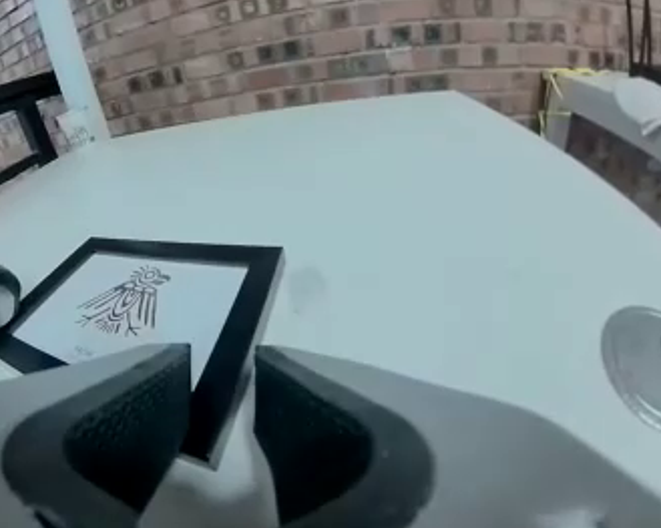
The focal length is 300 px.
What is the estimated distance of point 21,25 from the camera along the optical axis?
419mm

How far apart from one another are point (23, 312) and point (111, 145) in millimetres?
470

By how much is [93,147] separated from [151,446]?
0.62 metres

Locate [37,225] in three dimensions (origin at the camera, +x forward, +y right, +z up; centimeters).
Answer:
(23.3, -32.0, 2.6)

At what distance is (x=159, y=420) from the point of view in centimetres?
8.9

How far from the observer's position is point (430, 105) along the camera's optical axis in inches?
17.62

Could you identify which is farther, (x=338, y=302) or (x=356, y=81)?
(x=356, y=81)

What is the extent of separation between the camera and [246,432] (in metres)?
0.12

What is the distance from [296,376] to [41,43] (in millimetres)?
1176

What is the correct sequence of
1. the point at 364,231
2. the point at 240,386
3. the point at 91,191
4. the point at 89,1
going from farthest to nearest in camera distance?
the point at 89,1, the point at 91,191, the point at 364,231, the point at 240,386

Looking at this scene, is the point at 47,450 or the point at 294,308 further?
the point at 294,308

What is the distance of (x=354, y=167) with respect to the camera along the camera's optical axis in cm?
30.2

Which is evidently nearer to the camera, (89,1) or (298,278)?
(298,278)

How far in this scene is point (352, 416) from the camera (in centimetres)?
7.4

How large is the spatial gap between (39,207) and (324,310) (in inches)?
15.13

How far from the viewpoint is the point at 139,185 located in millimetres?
300

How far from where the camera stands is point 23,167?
51.0 centimetres

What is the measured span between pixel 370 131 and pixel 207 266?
304 mm

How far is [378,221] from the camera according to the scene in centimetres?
23.1

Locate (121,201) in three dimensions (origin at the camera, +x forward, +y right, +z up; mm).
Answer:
(271, -224, 61)

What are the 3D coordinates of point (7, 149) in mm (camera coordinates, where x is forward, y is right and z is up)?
(695, -1275, 409)

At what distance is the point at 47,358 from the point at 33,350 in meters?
0.01

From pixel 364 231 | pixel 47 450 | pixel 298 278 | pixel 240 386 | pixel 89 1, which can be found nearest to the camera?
pixel 47 450
